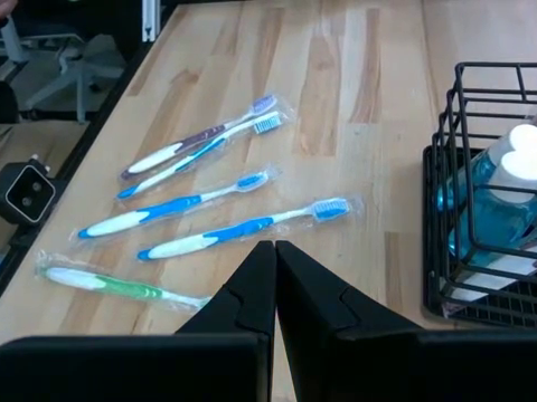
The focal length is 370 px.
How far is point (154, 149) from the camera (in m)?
0.397
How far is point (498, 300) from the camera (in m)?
0.241
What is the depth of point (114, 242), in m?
0.330
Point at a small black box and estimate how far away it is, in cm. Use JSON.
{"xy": [27, 192], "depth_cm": 33.6}
